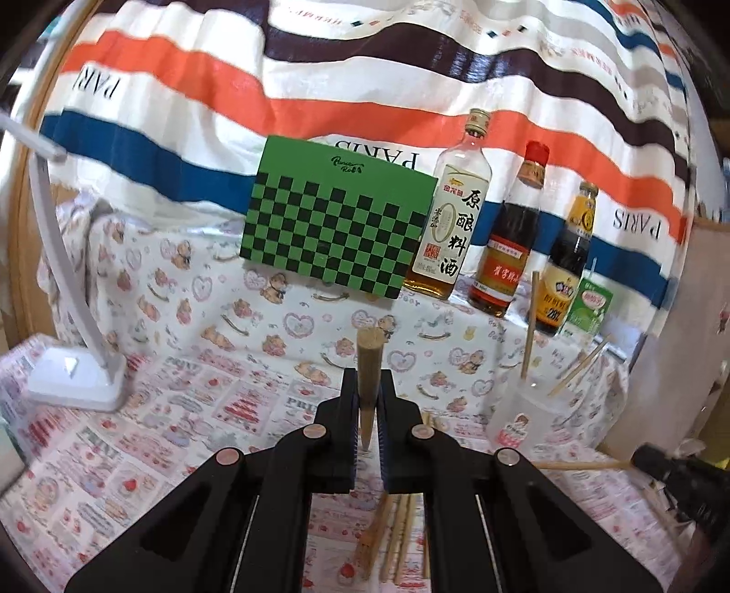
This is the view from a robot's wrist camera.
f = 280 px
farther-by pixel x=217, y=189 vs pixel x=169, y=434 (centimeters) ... 11.2
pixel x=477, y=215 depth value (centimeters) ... 30.8
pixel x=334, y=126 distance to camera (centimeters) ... 30.8
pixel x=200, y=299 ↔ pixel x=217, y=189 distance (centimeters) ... 14.2
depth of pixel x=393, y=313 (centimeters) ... 31.7
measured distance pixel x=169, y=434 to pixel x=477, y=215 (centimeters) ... 40.5
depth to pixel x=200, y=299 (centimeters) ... 30.1
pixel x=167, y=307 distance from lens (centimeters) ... 30.8
